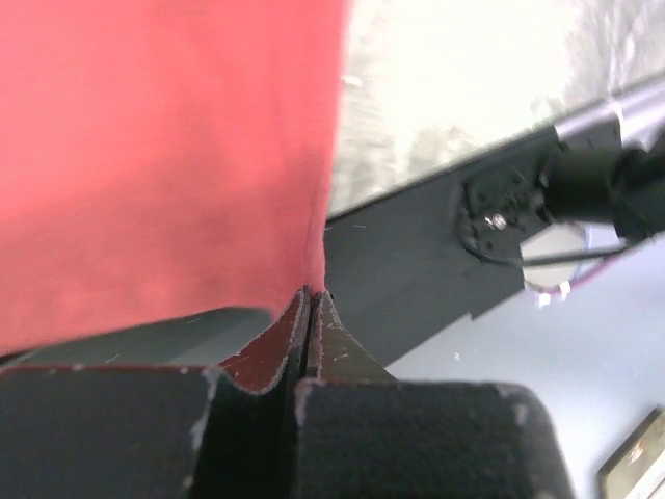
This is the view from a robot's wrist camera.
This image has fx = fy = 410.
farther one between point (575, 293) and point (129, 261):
point (575, 293)
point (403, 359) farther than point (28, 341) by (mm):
115
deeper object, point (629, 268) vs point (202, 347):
point (629, 268)
